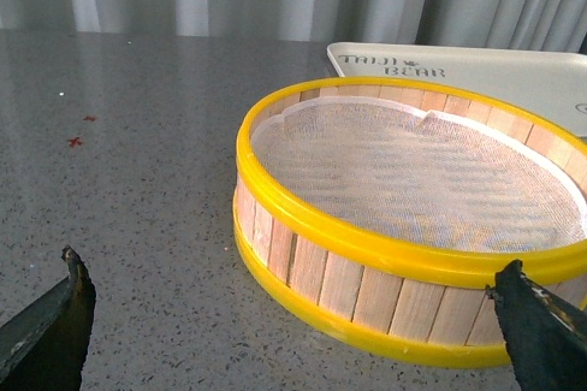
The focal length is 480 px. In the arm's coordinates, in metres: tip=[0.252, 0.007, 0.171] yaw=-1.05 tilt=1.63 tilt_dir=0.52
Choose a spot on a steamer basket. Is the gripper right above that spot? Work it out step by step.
Steamer basket: pixel (398, 298)
Going straight down, the gripper lands: below the image
Error right in the image ≈ 0.062 m
Error up in the image ≈ 0.088 m
Image right, in the arm's axes = (cos(yaw), sin(yaw)) = (cos(-1.05), sin(-1.05)) = (0.498, -0.867)
Image up, in the arm's axes = (-sin(yaw), cos(yaw)) = (0.867, 0.498)
Move = error right * image right + error up * image up = 0.062 * (0.498, -0.867) + 0.088 * (0.867, 0.498) = (0.107, -0.010) m
Goal = tip + move = (0.252, 0.007) + (0.107, -0.010) = (0.359, -0.003) m
Distance to move = sqrt(0.107^2 + (-0.010)^2) = 0.107 m
Lined up (within 0.02 m)? 0.107 >= 0.02, so no
